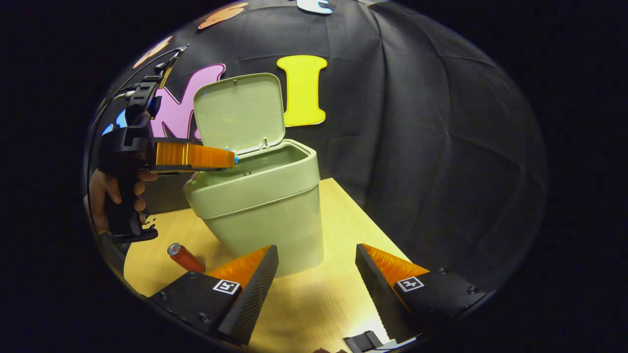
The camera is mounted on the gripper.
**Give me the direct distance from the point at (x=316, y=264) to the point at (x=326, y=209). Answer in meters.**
It's about 0.245 m.

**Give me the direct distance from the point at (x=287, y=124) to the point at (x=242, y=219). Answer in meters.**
It's about 0.412 m.

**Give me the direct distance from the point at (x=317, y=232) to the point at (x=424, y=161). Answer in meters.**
It's about 0.494 m.

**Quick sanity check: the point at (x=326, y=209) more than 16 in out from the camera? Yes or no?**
Yes.

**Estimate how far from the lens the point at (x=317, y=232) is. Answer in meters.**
Roughly 0.264 m.

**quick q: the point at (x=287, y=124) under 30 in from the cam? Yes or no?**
Yes.

